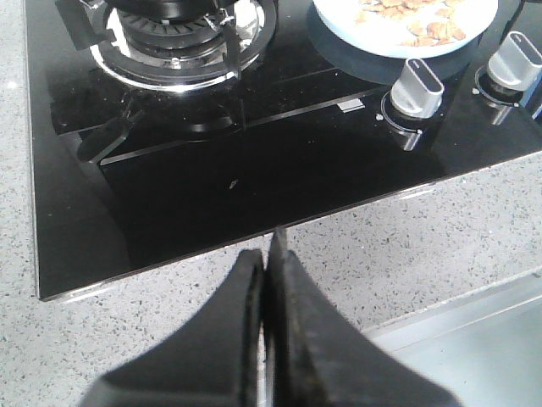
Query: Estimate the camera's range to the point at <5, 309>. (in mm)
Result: Depth: 277 millimeters.
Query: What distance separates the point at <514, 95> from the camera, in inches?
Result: It's 14.5 inches away.
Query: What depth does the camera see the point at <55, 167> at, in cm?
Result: Approximately 33.3 centimeters.
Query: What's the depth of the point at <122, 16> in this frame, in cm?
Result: Maybe 37.1 centimeters.
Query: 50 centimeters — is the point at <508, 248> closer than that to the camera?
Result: yes
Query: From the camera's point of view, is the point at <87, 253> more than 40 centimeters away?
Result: no
